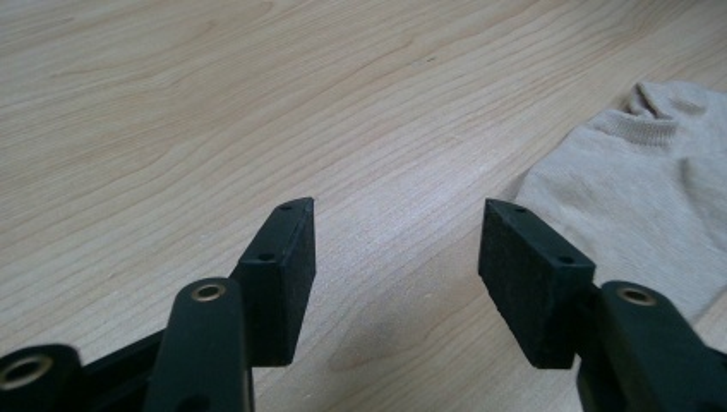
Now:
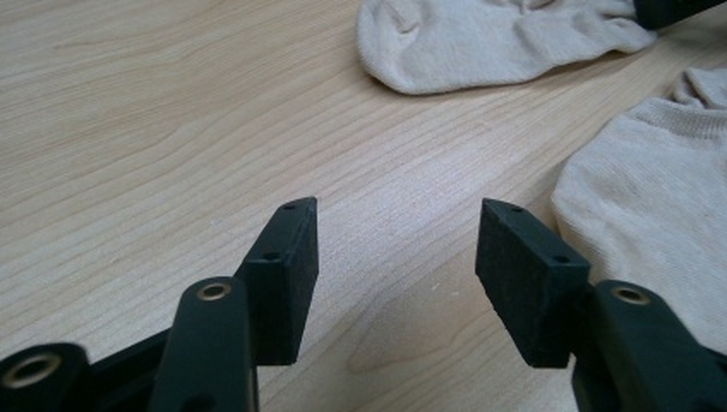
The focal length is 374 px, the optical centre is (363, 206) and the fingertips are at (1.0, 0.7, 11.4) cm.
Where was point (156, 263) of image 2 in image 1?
[151, 276]
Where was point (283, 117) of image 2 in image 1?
[268, 136]
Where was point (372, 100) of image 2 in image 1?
[351, 118]
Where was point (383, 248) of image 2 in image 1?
[361, 255]
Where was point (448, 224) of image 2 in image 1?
[422, 231]
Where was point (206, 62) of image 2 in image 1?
[195, 86]
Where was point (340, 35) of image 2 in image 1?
[321, 57]
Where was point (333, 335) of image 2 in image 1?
[315, 337]
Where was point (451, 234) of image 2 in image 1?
[425, 240]
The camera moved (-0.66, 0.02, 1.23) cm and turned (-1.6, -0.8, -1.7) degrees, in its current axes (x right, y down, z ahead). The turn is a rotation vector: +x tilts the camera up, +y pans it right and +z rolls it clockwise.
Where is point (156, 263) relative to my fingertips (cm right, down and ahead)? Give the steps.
In image 1: (151, 276)
Lens distortion: small
With the camera's turn undone = (151, 276) rotated by (1.6, 0.8, 1.7) degrees = (157, 259)
Shift in y = 259 - 263 = -4 px, too small to triangulate
Depth by eye ≈ 13.8 cm
Right of the camera = (x - centre x) * depth / focal length = (156 - 363) * 13.8 / 374 = -7.6 cm
Down from the camera = (y - centre y) * depth / focal length = (263 - 206) * 13.8 / 374 = 2.1 cm
Offset = (right, down, depth) - fingertips = (-7.6, 2.1, 13.8) - (1.0, 0.7, 11.4) = (-8.6, 1.4, 2.4) cm
Between the fingers? no
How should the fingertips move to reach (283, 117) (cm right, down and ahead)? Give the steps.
In image 1: (268, 136)
Lens distortion: small
With the camera's turn undone = (268, 136) rotated by (1.6, 0.8, 1.7) degrees = (275, 123)
Shift in x = 275 - 283 = -8 px, too small to triangulate
Depth by eye ≈ 17.7 cm
Right of the camera = (x - centre x) * depth / focal length = (283 - 363) * 17.7 / 374 = -3.8 cm
Down from the camera = (y - centre y) * depth / focal length = (117 - 206) * 17.7 / 374 = -4.2 cm
Offset = (right, down, depth) - fingertips = (-3.8, -4.2, 17.7) - (1.0, 0.7, 11.4) = (-4.8, -4.9, 6.3) cm
Between the fingers? no
